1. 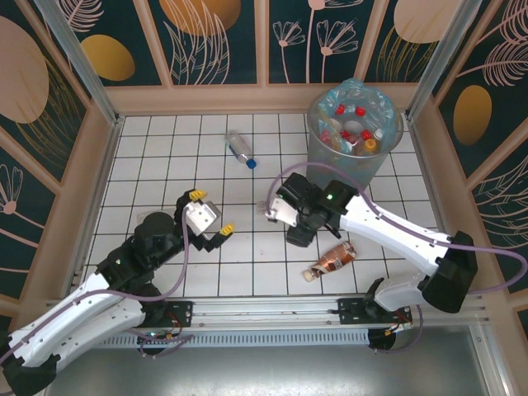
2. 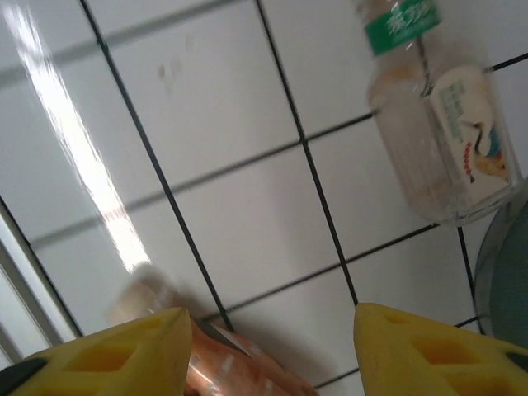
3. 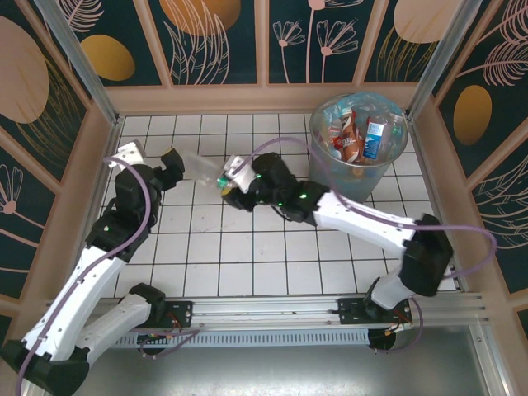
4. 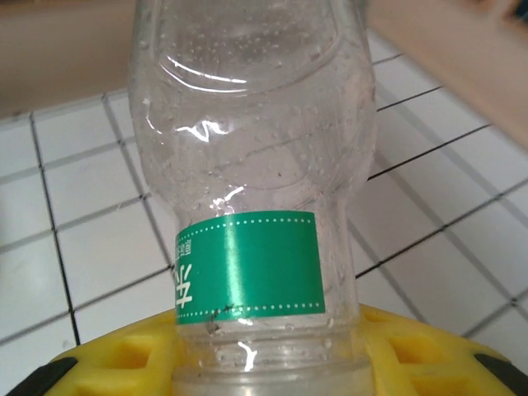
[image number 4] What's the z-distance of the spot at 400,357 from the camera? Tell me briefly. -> About 64 mm.
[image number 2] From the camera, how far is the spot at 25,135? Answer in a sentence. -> It's about 202 mm away.
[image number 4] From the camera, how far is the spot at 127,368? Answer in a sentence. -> It's 64 mm away.
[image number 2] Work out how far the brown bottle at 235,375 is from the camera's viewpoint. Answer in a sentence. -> Its depth is about 208 mm.
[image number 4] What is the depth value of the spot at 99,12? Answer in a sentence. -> It's roughly 465 mm from the lens.
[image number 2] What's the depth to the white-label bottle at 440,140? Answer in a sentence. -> The camera is 183 mm from the white-label bottle at 440,140.
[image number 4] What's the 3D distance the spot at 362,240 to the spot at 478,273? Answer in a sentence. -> My estimate is 130 mm.
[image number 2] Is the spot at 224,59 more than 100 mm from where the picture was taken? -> yes
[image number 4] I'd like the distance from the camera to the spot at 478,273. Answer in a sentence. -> The spot at 478,273 sits about 354 mm away.
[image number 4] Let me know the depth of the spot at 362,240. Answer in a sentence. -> I'd say 371 mm.
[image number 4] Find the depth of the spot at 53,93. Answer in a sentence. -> I'd estimate 498 mm.
